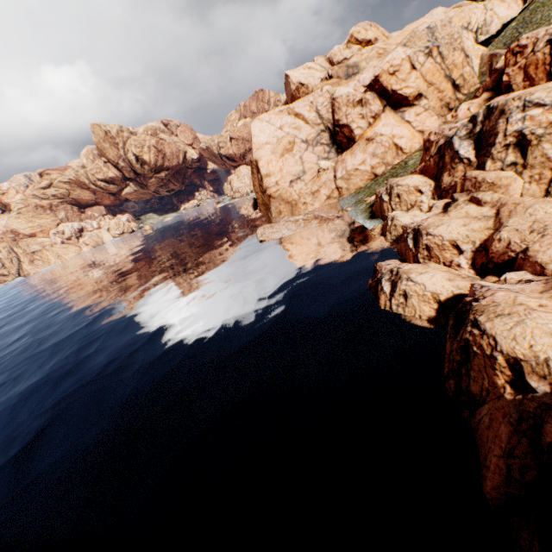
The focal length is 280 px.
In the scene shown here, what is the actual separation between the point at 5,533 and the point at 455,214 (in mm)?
32583

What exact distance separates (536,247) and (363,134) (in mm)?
46731

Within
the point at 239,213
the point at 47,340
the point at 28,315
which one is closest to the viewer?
the point at 47,340

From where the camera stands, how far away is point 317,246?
3362cm

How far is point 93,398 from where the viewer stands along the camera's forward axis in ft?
67.1

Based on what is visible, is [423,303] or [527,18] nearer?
[423,303]

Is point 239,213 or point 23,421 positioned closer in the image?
point 23,421

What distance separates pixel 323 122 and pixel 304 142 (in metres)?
5.42

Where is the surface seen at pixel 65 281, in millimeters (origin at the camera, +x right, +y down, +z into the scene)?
(-53580, 1424, 70125)

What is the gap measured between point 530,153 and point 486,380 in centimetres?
1975

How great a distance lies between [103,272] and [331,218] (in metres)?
54.8

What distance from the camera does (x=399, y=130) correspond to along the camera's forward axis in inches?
1925

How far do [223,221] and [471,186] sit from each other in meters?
60.0

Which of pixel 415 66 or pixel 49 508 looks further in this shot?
pixel 415 66

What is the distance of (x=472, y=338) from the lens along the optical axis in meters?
10.5

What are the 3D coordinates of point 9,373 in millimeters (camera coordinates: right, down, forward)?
(-28668, 10421, 29641)

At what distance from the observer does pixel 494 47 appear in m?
56.4

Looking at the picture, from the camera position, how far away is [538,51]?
36969 millimetres

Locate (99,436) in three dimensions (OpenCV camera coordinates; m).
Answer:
(-10.60, 9.67, 16.59)

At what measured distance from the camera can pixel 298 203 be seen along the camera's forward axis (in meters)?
52.5

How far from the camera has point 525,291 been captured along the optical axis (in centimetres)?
1171

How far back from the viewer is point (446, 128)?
96.5 feet

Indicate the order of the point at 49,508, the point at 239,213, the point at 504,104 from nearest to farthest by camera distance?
the point at 49,508, the point at 504,104, the point at 239,213
